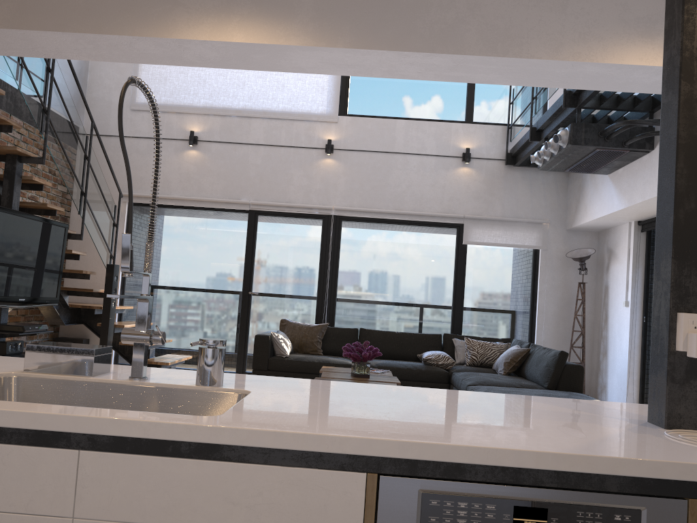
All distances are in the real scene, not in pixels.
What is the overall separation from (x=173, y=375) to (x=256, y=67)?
6.70ft

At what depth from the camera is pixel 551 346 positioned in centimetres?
734

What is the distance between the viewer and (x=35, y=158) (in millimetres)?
5060

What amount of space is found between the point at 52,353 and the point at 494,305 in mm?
6333

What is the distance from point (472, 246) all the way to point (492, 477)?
6.50 m

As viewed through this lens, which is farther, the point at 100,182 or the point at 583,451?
the point at 100,182

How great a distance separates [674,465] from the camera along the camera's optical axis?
116cm

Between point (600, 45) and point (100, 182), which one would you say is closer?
point (600, 45)

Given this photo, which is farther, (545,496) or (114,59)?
(114,59)

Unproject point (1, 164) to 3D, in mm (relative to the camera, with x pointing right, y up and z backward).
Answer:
(-3520, 1077, -6114)

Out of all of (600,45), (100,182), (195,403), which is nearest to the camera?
(195,403)

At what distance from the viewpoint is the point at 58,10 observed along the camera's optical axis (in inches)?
119

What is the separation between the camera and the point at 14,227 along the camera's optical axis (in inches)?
189

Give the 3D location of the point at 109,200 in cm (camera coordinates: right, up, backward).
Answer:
(-256, 75, -648)

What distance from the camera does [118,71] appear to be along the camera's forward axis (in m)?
7.68

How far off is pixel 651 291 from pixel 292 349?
385 cm

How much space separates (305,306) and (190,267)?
152cm

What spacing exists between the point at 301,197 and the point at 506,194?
8.35 feet

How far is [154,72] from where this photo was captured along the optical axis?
302 inches

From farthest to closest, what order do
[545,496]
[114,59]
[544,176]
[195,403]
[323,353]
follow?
[544,176] → [323,353] → [114,59] → [195,403] → [545,496]

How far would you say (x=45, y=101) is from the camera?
5081mm

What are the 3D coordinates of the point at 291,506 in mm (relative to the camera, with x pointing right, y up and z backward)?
(-112, -464, -1190)

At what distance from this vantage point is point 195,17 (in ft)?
9.89
